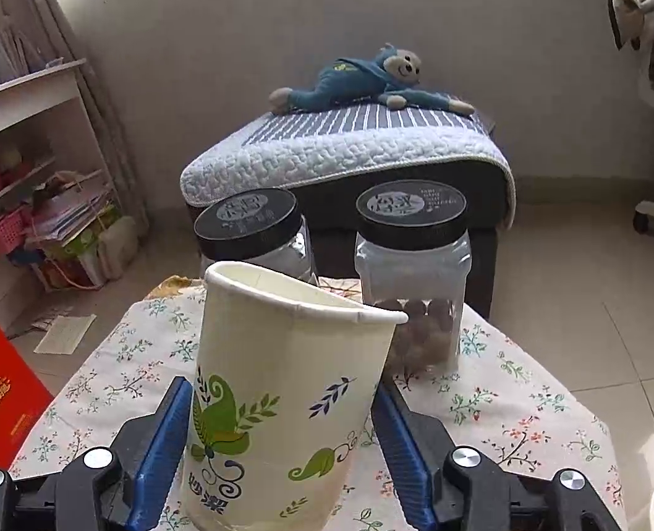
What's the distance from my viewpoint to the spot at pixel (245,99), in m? 1.094 metres
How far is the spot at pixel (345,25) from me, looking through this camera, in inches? 36.9 inches
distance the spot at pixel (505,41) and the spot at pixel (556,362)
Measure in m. 0.881 metres
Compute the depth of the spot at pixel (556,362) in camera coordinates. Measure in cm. 61.8 centimetres
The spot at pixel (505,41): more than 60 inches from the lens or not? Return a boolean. false
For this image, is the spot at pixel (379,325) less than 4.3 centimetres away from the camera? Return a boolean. false
